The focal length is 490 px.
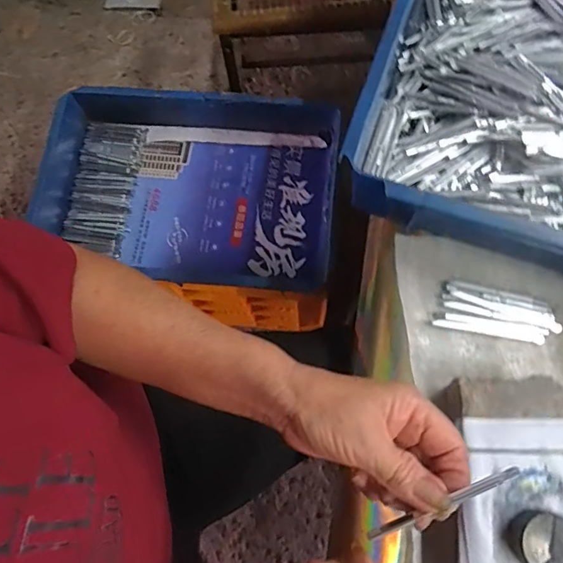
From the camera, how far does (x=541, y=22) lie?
0.43 meters

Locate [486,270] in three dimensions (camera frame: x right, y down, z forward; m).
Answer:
(0.176, -0.010, 0.427)

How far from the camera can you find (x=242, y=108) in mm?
721

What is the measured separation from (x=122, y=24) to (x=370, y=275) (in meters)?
0.99

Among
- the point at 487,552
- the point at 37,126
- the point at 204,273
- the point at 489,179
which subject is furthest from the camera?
the point at 37,126

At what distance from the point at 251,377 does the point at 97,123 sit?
1.959ft

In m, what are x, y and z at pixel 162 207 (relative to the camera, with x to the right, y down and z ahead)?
(-0.178, -0.111, 0.734)

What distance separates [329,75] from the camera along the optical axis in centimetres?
106.7

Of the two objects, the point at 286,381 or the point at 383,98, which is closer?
the point at 286,381

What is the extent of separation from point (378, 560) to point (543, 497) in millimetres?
125

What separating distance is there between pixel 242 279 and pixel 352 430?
1.460 feet

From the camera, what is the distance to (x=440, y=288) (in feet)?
1.38

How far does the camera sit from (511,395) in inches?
14.15

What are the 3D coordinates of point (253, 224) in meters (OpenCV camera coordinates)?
(-0.041, -0.084, 0.723)

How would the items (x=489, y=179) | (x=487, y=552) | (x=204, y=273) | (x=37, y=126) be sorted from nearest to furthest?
(x=487, y=552) → (x=489, y=179) → (x=204, y=273) → (x=37, y=126)

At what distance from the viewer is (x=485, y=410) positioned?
358 millimetres

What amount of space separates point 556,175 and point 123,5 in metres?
1.07

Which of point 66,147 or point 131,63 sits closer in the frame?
point 66,147

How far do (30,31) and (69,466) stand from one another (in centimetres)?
116.5

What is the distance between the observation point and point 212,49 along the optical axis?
3.512 ft

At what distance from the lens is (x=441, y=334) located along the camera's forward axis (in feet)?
1.34

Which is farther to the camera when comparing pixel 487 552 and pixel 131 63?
pixel 131 63

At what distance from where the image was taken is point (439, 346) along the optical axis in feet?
1.33
